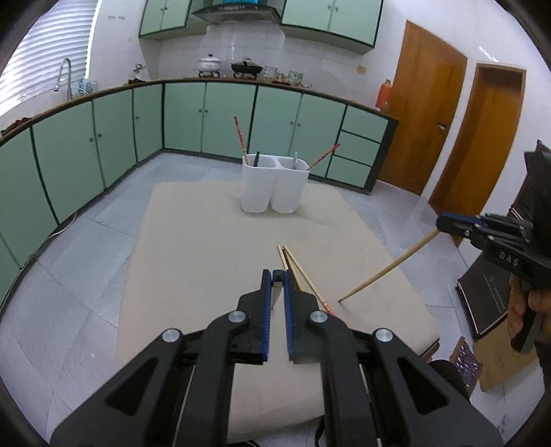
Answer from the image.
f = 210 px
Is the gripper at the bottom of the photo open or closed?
The gripper's two upright fingers look nearly closed, with only a narrow gap between them.
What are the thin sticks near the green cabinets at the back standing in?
Two white containers
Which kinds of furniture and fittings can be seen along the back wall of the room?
Green cabinets, a dark countertop, a range hood and brown doors
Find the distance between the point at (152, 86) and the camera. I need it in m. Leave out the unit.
1.35
